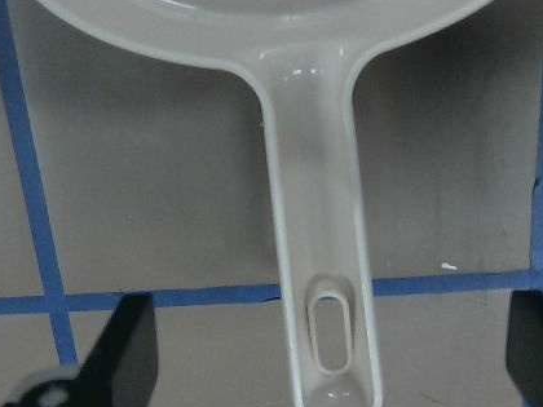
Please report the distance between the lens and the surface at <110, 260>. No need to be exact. roughly 28 centimetres
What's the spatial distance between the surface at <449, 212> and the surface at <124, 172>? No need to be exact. roughly 15 centimetres
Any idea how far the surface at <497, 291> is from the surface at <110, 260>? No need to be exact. roughly 18 centimetres
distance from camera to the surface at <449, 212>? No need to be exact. roughly 27 centimetres
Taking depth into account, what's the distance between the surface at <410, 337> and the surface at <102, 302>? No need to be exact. roughly 15 centimetres
